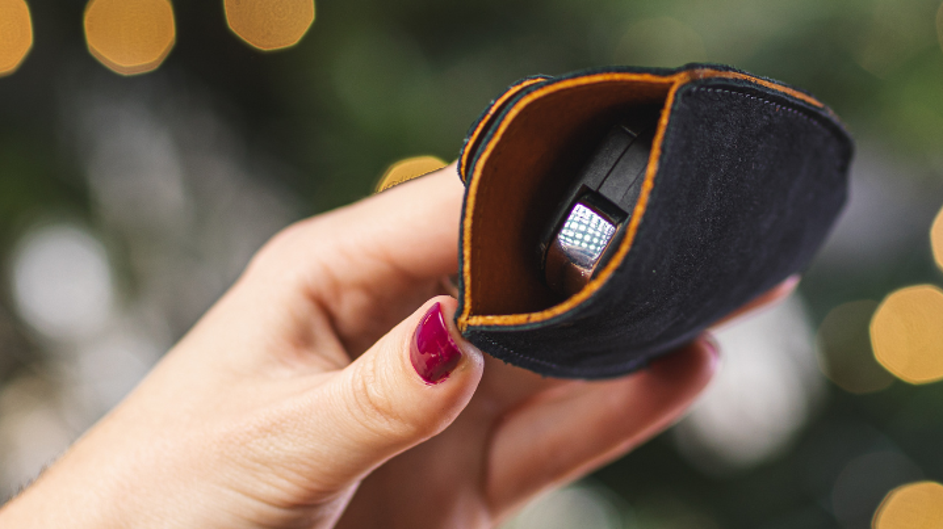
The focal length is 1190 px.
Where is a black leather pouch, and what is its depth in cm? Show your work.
Pixel: (675, 230)
Opposite edges: (462, 281), (845, 131)
Span in the image = √((845 - 462)² + (281 - 131)²) = 411 px
Real span ≈ 7.5 cm
Distance = focal length · real span / span in the image = 1190 · 7.5 / 411 = 21.7 cm
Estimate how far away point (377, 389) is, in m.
0.22
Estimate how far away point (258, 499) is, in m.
0.25
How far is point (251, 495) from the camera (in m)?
0.25
